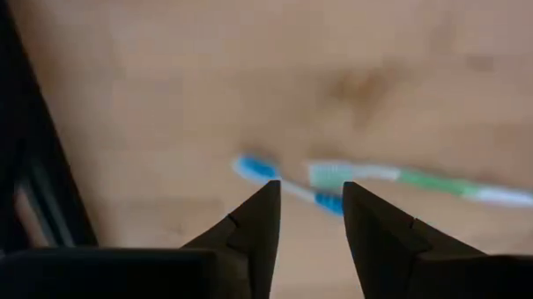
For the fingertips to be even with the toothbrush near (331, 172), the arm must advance 0.091 m.
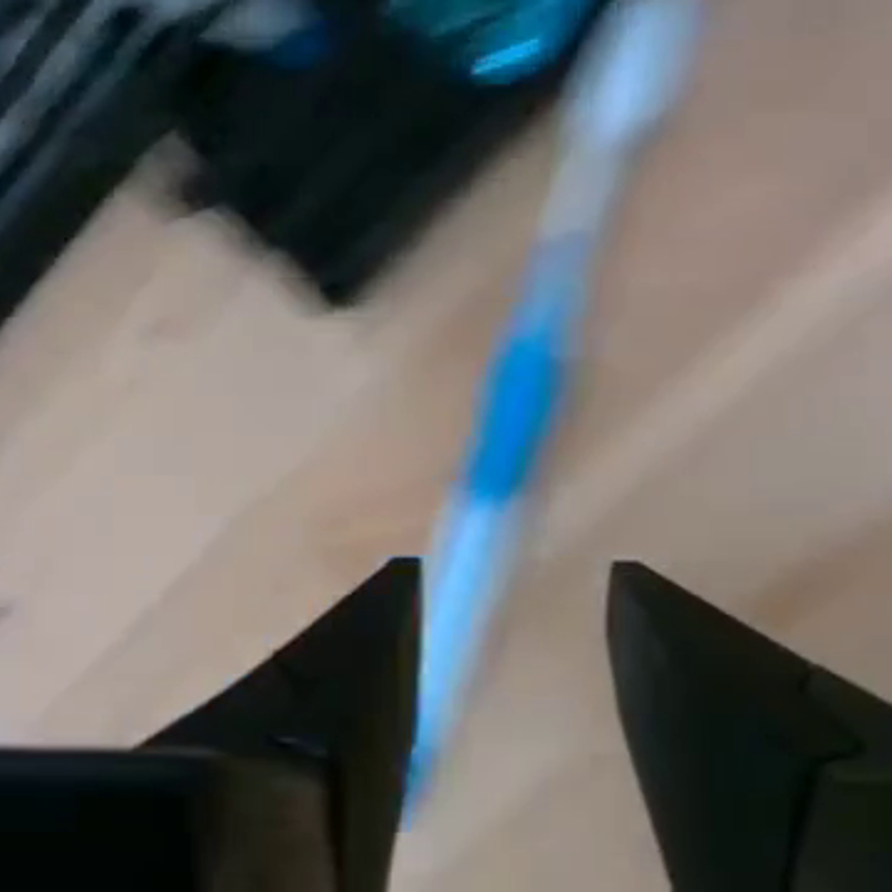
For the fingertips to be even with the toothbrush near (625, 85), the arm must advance 0.089 m.
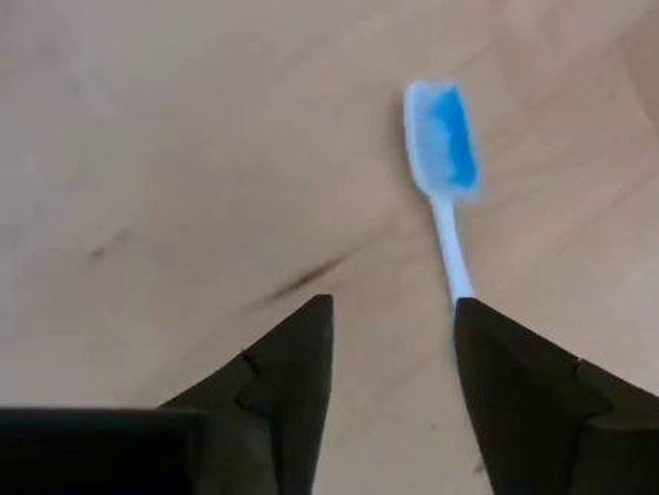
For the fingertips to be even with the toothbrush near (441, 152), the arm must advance 0.040 m.
